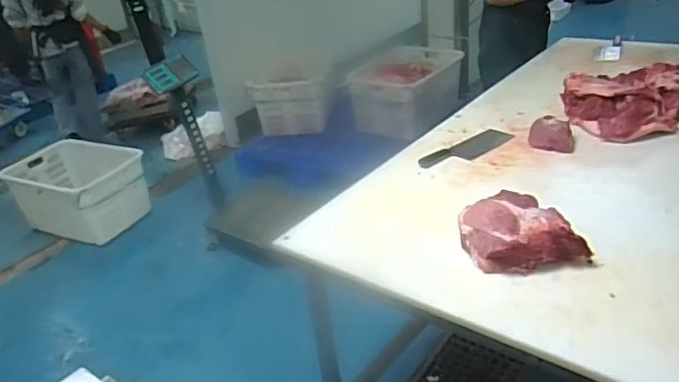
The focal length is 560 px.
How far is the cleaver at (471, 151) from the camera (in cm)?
171.0
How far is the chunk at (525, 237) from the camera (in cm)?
126.2
